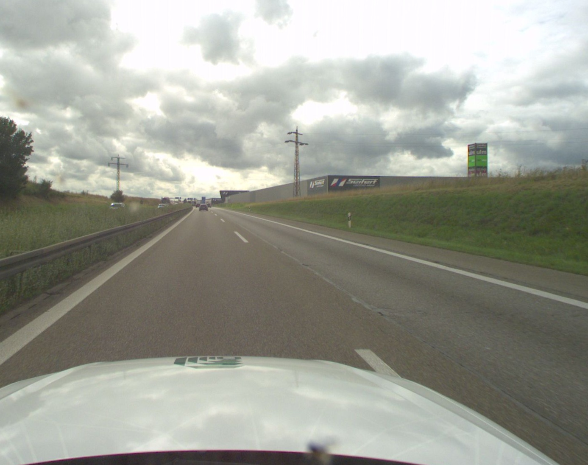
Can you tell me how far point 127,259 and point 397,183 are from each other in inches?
1060

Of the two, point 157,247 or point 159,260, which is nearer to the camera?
point 159,260

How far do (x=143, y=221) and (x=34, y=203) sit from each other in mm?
36216

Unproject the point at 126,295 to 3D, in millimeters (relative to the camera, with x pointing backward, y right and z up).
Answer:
(-6544, -2822, -1056)

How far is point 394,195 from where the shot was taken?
29.2 meters

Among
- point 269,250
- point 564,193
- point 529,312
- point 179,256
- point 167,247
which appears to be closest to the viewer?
point 529,312

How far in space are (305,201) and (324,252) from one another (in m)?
37.2

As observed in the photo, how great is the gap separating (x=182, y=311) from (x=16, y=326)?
2.19 meters

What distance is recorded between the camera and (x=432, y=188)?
2783cm

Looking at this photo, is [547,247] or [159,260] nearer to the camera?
[159,260]

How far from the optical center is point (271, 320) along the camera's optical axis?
18.2ft

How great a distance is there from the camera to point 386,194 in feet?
101

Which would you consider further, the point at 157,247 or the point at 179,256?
the point at 157,247

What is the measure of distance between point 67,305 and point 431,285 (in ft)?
20.5

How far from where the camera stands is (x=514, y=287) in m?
8.21

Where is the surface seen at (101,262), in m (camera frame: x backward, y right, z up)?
(-10.13, -5.09, -0.82)

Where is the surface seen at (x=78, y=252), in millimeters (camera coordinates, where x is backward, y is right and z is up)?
(-8521, -4858, -480)

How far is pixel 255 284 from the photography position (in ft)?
25.4

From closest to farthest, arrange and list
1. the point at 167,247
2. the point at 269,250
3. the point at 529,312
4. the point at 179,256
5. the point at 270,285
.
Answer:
1. the point at 529,312
2. the point at 270,285
3. the point at 179,256
4. the point at 269,250
5. the point at 167,247

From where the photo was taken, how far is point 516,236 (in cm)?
1590

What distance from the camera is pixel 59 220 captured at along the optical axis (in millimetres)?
9059

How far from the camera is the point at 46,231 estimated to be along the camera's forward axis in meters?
8.31

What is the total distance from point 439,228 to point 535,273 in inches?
414
